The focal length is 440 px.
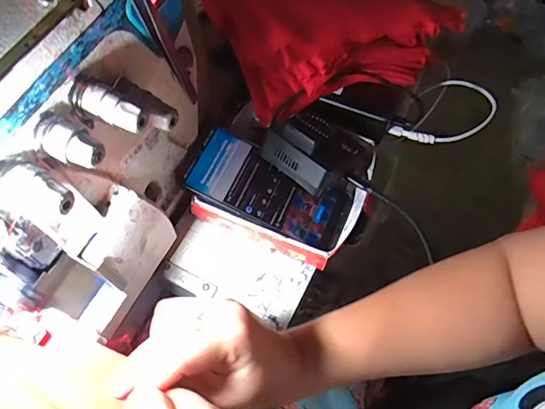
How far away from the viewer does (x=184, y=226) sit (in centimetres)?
44.6

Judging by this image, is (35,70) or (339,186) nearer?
(35,70)

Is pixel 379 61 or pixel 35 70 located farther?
pixel 379 61

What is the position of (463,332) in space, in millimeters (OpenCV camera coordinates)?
(135, 92, 312)

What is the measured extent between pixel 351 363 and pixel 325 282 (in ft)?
2.804

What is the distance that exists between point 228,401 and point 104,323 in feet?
0.441

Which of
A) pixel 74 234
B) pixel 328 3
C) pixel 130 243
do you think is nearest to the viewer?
pixel 74 234

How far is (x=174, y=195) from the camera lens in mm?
434

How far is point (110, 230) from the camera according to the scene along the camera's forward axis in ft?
1.034

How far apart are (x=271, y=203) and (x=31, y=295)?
0.728 ft

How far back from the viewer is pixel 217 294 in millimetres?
409

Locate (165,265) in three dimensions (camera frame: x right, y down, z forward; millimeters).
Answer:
(-105, 60, 421)

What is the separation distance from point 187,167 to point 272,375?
0.221m

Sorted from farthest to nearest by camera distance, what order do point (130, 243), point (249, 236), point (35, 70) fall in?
point (249, 236), point (130, 243), point (35, 70)

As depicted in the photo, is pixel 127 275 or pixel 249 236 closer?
pixel 127 275

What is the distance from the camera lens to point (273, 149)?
41.8 centimetres

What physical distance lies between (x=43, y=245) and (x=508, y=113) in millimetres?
1390

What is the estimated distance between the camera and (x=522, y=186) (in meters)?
1.255

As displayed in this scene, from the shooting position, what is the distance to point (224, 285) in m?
0.416

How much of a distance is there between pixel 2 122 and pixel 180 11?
0.159m

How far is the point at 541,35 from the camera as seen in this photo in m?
1.473

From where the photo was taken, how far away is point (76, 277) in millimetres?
325

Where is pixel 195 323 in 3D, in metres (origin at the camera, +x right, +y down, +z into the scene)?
(-0.049, 0.076, 0.273)
